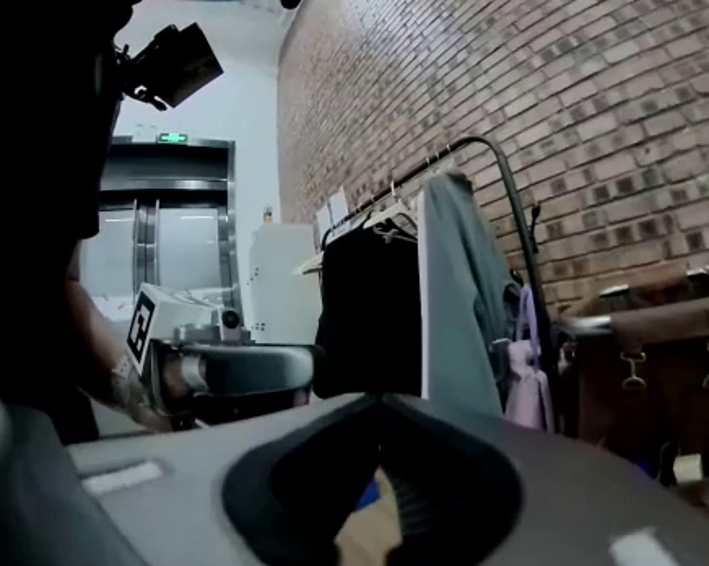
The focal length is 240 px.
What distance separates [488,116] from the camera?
26.61 inches

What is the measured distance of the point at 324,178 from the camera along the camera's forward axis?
5.732ft

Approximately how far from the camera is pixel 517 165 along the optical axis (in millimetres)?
627

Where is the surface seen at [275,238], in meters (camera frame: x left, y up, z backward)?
(0.602, 0.336, -1.831)

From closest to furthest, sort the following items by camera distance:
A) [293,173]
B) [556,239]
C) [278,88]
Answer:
[556,239] → [293,173] → [278,88]

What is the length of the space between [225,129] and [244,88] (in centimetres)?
75.0

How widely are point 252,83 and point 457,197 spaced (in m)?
3.706

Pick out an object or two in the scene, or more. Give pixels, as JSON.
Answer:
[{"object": "dark brown bag bin", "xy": [670, 345]}]

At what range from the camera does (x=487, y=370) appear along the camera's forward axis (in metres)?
0.347

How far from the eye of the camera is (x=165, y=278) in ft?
7.543

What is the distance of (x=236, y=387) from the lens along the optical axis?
157 mm

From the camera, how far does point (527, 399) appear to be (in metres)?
0.384

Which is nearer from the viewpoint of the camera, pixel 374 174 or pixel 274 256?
pixel 374 174

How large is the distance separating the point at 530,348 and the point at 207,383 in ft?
1.757

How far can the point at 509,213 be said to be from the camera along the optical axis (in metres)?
0.677

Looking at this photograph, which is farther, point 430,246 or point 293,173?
point 293,173

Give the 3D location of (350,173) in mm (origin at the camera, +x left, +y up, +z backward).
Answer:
(34, 680, -1448)

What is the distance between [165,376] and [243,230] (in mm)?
2672
